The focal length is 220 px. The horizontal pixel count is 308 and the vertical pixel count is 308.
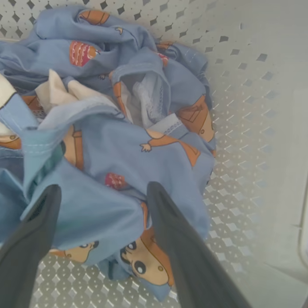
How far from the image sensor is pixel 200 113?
17.7 cm

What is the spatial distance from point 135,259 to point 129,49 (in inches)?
5.11

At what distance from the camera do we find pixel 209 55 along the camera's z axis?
150mm

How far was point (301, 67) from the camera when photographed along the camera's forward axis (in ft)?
0.386

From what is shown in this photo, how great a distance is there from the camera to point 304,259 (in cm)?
11.7

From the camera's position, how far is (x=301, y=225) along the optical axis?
0.119m

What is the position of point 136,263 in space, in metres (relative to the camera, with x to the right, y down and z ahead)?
(-0.010, 0.063, 0.128)

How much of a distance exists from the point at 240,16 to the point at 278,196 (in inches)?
3.83

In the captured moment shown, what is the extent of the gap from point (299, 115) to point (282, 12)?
0.050 m

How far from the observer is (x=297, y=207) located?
0.122 m

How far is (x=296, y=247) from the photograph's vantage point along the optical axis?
12.0 centimetres

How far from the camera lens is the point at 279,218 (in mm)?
128

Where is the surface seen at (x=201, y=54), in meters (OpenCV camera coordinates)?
(0.031, -0.065, 0.153)
